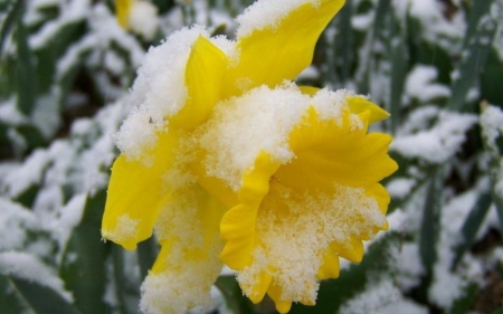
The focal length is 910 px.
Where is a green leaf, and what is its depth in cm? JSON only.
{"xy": [397, 72], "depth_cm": 30.0}
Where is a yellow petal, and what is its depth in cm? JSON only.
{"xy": [184, 253], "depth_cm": 20.8}
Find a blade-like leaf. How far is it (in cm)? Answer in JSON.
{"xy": [430, 221], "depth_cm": 28.9}
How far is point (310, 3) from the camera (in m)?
0.202
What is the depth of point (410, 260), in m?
0.304
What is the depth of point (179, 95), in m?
0.195
